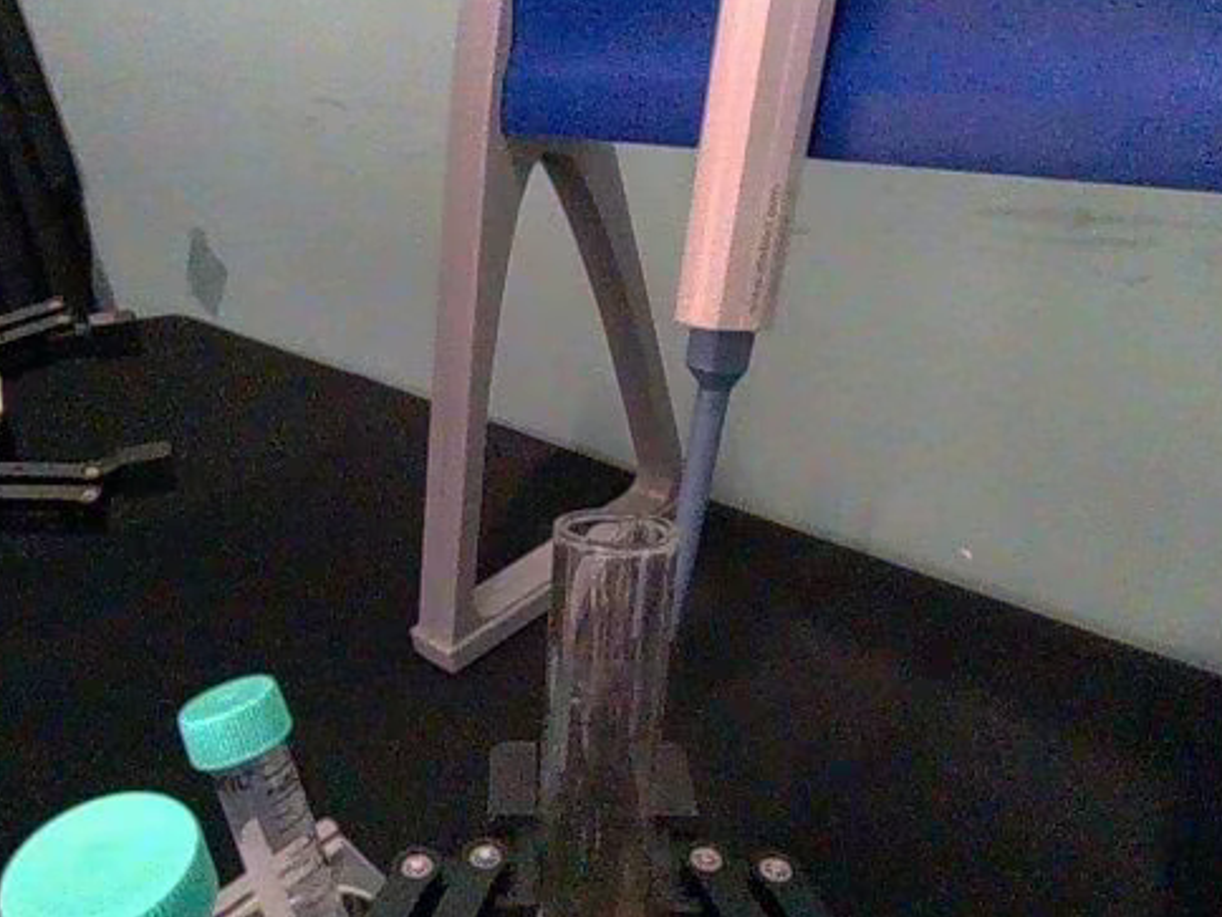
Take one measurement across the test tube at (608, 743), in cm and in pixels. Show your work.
Real size ≈ 1.6 cm
Edges: (544, 739), (657, 746)
Apparent size = sqrt((657 - 544)^2 + (746 - 739)^2) = 113 px
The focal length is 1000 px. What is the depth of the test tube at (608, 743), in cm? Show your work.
Distance = focal length * real size / apparent size = 1000 * 1.6 / 113 = 14.2 cm
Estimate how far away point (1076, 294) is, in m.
0.356
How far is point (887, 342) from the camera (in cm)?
41.5
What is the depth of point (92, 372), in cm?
76.5
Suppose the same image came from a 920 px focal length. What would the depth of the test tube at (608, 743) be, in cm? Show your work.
Distance = focal length * real size / apparent size = 920 * 1.6 / 113 = 13.0 cm
